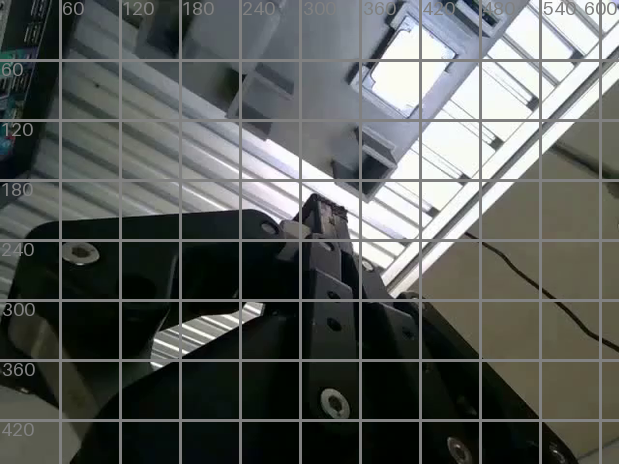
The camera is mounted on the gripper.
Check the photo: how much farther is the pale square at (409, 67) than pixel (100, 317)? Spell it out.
Twenty-one centimetres

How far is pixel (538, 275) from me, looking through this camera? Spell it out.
One hundred forty-three centimetres

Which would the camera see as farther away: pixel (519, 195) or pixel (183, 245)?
Pixel (519, 195)

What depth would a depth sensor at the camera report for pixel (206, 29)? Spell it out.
Fifteen centimetres

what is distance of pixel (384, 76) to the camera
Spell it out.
Twenty-seven centimetres

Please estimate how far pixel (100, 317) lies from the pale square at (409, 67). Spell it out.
Twenty-seven centimetres

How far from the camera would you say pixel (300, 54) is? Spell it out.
Twenty-eight centimetres

